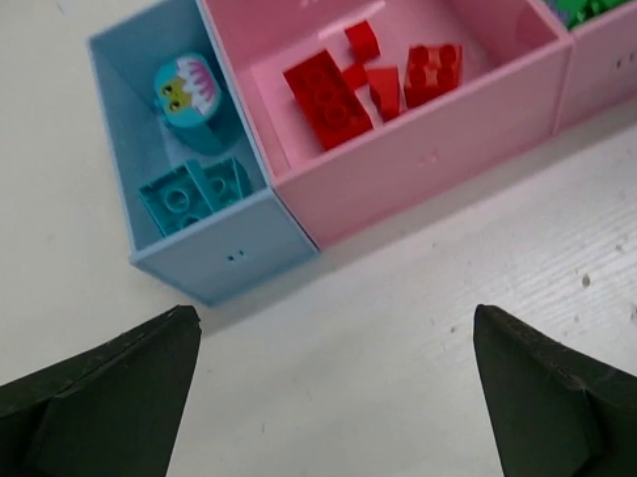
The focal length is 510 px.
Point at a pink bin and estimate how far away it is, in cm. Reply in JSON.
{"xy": [277, 7], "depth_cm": 33.6}
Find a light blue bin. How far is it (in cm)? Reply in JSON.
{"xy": [231, 252], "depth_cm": 25.9}
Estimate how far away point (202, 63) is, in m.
0.327
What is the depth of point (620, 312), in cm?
24.7
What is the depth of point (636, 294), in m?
0.248
